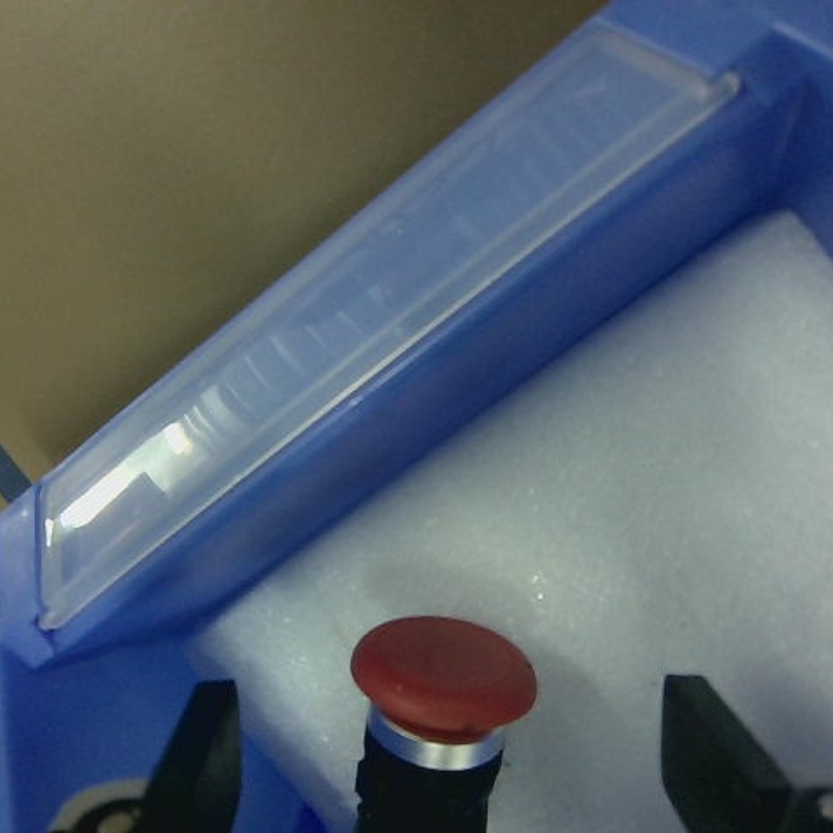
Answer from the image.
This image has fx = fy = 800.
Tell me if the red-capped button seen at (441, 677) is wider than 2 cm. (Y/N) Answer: Y
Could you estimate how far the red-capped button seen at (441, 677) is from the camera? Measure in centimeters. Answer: 16.3 cm
